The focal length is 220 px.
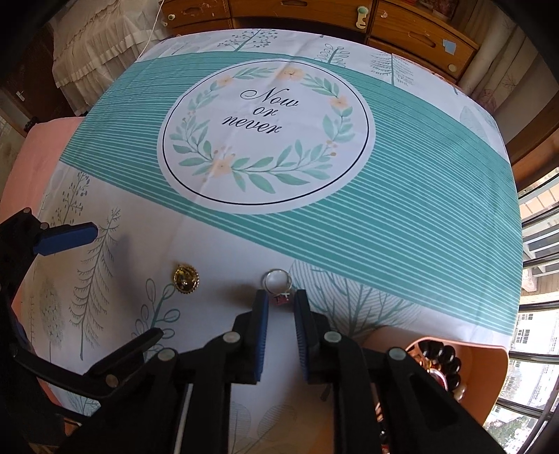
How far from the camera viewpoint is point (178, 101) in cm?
17.8

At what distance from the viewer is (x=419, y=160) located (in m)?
0.150

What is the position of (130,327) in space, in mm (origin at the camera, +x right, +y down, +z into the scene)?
(-118, 68, 128)

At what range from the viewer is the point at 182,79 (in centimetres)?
18.9

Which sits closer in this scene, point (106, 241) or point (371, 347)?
point (371, 347)

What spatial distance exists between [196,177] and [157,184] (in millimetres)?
38

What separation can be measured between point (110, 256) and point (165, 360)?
134mm

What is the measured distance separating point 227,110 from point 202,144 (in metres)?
0.044

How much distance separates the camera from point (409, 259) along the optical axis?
0.133m

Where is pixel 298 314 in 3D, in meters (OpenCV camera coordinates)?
(0.009, 0.037, 0.102)

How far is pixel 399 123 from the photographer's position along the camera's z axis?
161 mm

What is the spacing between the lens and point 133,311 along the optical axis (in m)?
0.131

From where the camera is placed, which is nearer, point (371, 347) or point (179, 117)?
point (371, 347)

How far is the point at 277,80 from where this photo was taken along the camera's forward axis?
17.7cm

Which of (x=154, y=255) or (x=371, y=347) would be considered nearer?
(x=371, y=347)

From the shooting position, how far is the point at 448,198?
142 mm

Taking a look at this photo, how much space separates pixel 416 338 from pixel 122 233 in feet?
0.714
